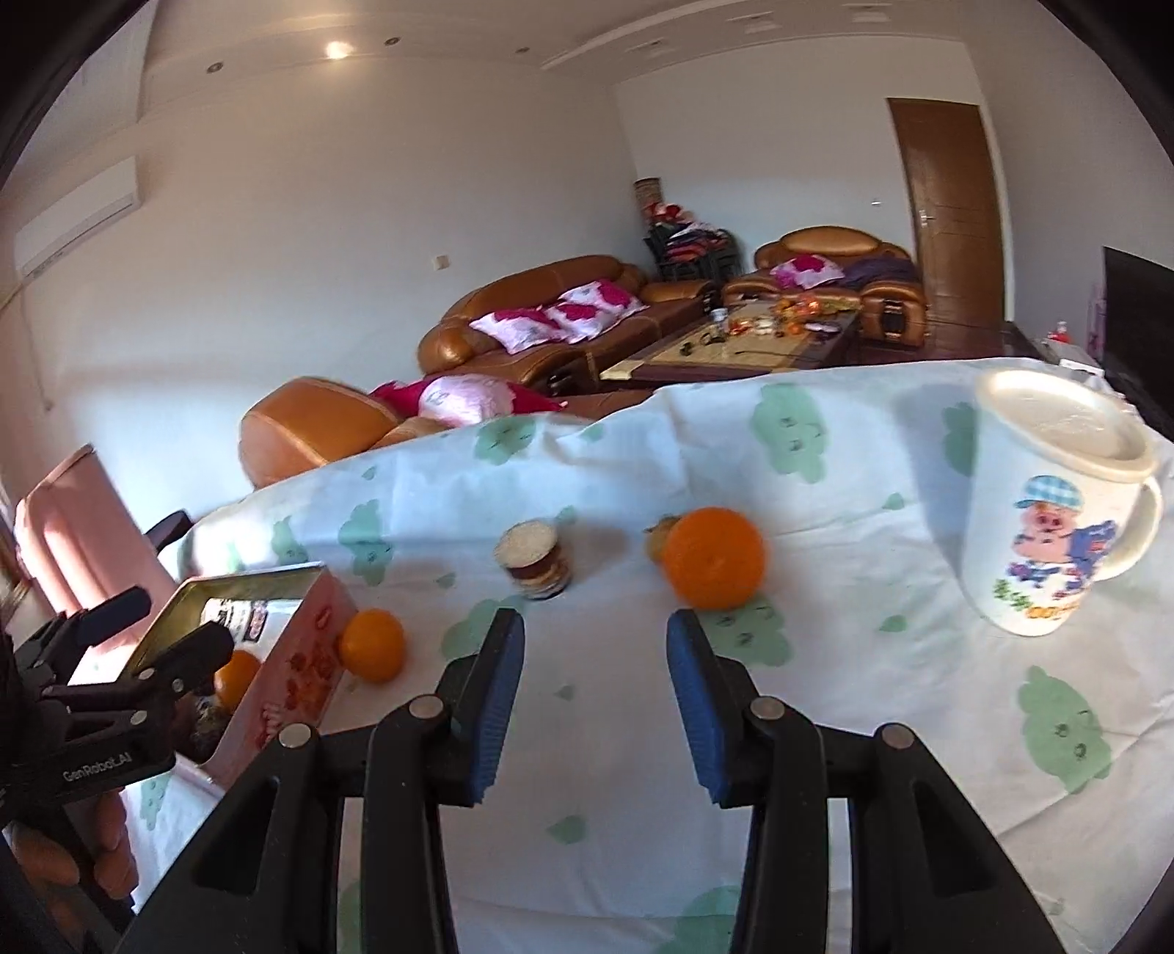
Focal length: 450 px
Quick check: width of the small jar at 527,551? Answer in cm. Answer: 3.1 cm
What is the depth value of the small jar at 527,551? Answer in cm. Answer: 23.1 cm
